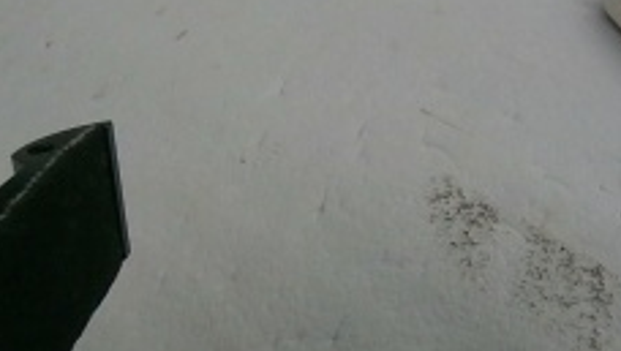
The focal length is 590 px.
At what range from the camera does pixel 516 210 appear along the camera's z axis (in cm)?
15.2

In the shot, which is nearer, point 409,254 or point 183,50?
point 409,254

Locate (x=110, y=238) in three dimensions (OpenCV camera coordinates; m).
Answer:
(-0.029, 0.009, 0.089)

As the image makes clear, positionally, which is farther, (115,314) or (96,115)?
(96,115)

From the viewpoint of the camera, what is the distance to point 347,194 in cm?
15.8

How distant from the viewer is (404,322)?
140 millimetres

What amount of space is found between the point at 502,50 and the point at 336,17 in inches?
2.16

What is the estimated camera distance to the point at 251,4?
7.84 inches

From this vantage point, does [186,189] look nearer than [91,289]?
No

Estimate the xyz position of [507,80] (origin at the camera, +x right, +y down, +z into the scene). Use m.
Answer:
(0.060, -0.029, 0.174)

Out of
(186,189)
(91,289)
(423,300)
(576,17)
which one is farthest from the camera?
(576,17)

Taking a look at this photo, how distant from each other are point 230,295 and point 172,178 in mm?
38

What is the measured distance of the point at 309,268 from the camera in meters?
0.148

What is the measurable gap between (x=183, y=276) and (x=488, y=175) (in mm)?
83

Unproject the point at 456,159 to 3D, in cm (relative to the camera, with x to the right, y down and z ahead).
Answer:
(4.0, -0.5, 16.2)

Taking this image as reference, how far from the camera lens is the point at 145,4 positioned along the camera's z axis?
20.2 cm

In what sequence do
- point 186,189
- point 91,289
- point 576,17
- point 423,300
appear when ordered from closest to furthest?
point 91,289 < point 423,300 < point 186,189 < point 576,17

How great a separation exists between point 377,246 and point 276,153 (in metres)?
0.039

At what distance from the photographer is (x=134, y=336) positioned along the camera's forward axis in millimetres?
143

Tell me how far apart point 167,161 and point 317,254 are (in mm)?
51

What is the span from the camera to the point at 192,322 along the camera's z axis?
14.3 centimetres

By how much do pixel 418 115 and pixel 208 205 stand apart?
6.4 centimetres

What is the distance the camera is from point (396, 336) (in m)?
0.138
